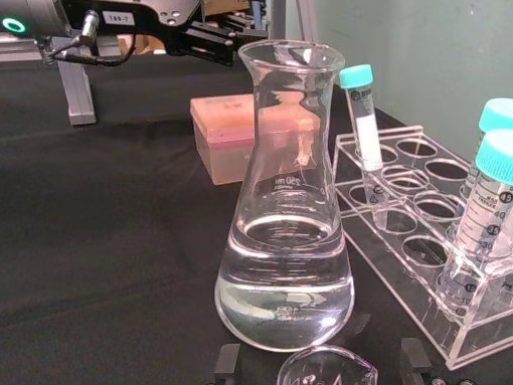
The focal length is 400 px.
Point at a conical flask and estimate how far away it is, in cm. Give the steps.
Pixel: (285, 283)
Edge pixels: (284, 40), (284, 351)
Apparent size = 351 - 40 = 311 px
True size ≈ 15.8 cm
Distance = focal length × true size / apparent size = 400 × 15.8 / 311 = 20.3 cm
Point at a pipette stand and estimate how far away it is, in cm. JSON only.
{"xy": [390, 241], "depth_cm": 26.2}
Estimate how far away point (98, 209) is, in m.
0.32
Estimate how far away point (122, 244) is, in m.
0.29
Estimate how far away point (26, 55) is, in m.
0.65
